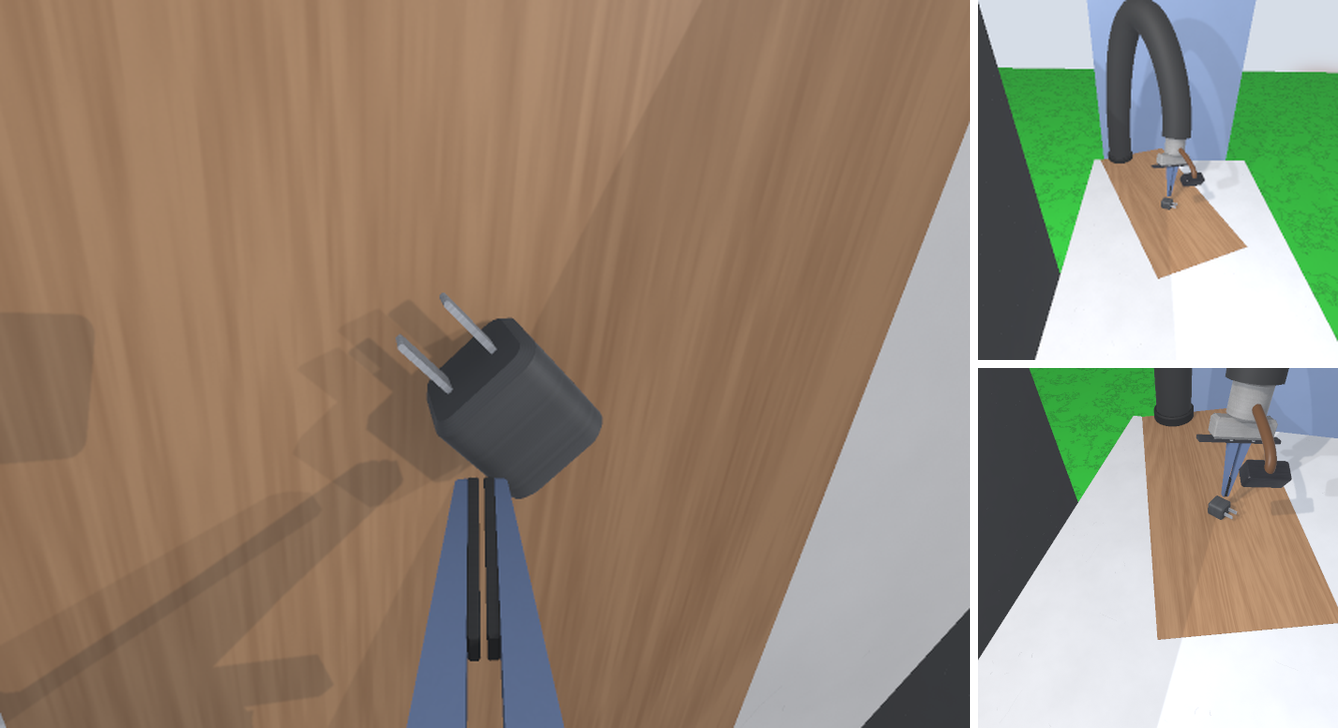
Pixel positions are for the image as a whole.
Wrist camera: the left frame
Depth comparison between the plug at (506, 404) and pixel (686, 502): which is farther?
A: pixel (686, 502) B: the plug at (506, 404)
A: pixel (686, 502)
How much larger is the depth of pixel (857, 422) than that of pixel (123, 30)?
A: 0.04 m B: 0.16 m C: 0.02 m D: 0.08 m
D: 0.08 m
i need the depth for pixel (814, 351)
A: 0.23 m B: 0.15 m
B: 0.15 m
